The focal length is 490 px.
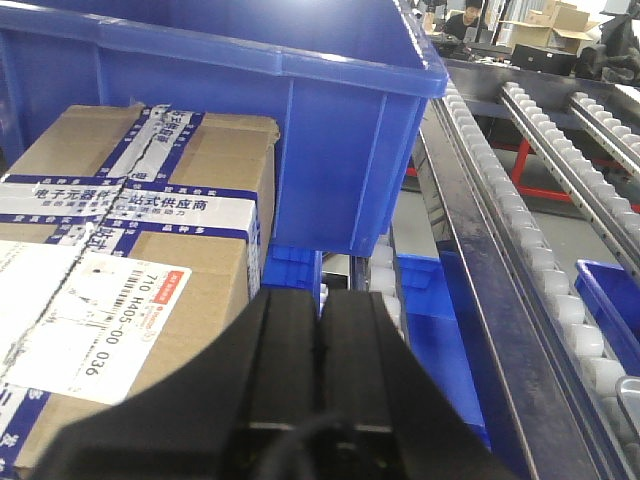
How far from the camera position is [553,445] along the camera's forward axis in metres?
0.301

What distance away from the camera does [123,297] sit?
0.745ft

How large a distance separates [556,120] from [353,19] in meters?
0.593

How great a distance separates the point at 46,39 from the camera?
338 millimetres

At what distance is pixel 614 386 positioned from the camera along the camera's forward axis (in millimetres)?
317

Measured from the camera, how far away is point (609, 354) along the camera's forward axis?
0.352 m

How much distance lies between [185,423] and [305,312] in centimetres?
4.4

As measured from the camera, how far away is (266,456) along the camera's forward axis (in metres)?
0.072

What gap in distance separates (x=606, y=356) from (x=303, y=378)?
13.48 inches

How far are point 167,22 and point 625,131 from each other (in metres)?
0.787

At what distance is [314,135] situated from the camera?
1.202 ft

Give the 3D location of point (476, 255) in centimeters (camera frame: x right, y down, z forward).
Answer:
(15.5, 3.4, 45.7)

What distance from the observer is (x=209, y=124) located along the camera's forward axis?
13.97 inches

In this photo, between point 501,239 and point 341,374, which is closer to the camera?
point 341,374

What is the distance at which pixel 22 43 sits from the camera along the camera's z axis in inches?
13.43

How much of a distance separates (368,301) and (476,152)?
0.614 meters

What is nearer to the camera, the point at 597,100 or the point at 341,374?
the point at 341,374

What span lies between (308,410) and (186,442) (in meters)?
0.024

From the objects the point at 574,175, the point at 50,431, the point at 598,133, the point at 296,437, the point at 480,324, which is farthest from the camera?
the point at 598,133

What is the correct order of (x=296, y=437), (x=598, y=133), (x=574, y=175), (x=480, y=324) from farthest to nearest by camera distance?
(x=598, y=133), (x=574, y=175), (x=480, y=324), (x=296, y=437)

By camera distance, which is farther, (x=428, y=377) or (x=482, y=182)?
(x=482, y=182)

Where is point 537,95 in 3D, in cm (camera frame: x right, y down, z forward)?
(50.1, -26.9, 108.8)

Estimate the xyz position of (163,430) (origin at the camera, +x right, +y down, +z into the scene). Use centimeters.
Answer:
(-1.8, 2.7, 6.3)
